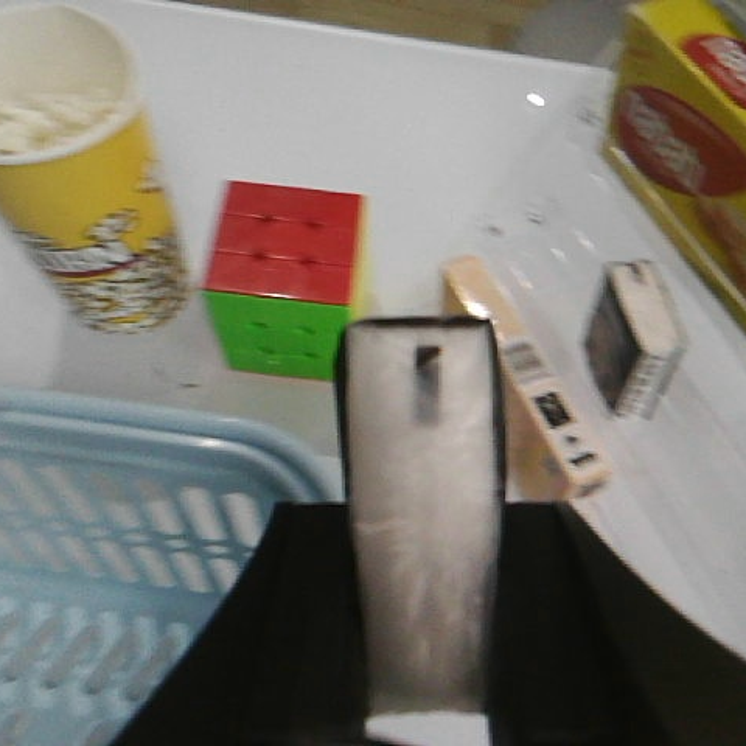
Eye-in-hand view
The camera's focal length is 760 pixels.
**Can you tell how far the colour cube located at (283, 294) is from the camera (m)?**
Somewhere near 0.437 m.

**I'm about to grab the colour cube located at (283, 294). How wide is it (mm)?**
Just about 88 mm.

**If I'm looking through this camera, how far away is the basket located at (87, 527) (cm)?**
The camera is 35.6 cm from the basket located at (87, 527).

